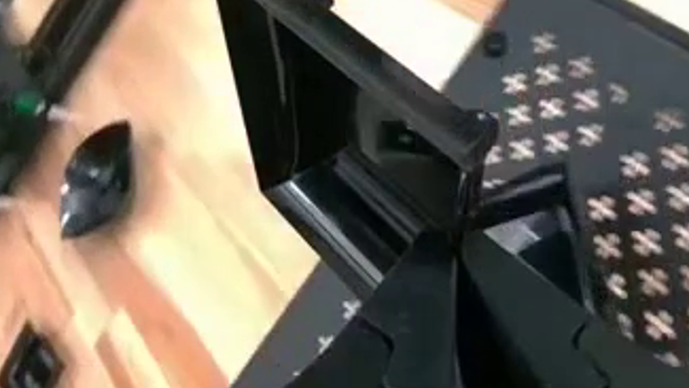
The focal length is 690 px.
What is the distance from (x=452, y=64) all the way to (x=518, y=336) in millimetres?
362

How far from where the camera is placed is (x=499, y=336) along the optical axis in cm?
7.5

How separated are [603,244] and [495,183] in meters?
0.04

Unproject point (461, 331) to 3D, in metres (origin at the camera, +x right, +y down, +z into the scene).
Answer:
(0.015, 0.018, 0.090)

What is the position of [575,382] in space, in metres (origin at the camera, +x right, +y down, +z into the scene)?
(0.021, 0.017, 0.061)

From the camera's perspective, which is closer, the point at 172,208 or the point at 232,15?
the point at 232,15

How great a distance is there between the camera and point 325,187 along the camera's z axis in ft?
0.46

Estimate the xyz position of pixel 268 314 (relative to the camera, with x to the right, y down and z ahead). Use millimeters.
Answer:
(-49, 79, 469)

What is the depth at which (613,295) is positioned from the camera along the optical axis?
0.19m

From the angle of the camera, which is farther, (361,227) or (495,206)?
(495,206)

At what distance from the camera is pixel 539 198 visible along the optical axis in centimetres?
19.3

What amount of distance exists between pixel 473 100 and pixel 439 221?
0.12 m

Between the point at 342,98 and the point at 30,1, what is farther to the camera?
the point at 30,1

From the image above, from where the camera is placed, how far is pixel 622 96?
197 millimetres

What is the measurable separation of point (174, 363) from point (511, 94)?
373mm

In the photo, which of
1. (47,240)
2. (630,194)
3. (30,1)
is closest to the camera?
(630,194)

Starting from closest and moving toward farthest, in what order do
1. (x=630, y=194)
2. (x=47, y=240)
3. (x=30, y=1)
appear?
(x=630, y=194) < (x=47, y=240) < (x=30, y=1)

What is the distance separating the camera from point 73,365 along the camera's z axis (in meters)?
0.58

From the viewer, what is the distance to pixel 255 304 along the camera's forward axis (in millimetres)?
478

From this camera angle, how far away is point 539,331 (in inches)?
2.79

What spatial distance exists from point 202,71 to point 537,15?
1.267 ft

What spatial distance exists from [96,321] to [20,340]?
84 mm

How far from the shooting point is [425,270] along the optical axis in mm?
88
